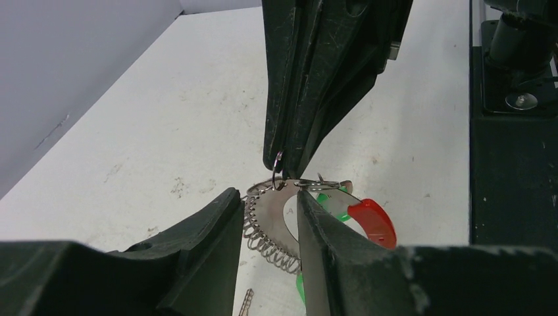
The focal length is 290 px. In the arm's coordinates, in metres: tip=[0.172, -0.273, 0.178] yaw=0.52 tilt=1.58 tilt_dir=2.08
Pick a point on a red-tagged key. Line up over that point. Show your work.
Red-tagged key: pixel (366, 212)
Going straight down, the gripper lands at: (273, 204)
Error right in the picture: about 0.050 m
Error up in the picture: about 0.001 m
Picture right, in the arm's axes = (cos(yaw), sin(yaw)) = (cos(0.52), sin(0.52)) = (0.868, 0.497)
Picture up, in the arm's axes = (-sin(yaw), cos(yaw)) = (-0.497, 0.868)
Move = error right * picture right + error up * picture up = 0.050 * (0.868, 0.497) + 0.001 * (-0.497, 0.868) = (0.043, 0.026) m
Target = tip + move = (0.172, -0.273) + (0.043, 0.026) = (0.215, -0.247) m
Length of the move = sqrt(0.043^2 + 0.026^2) = 0.050 m
Lined up before the move (within 0.02 m)? 0.050 >= 0.02, so no
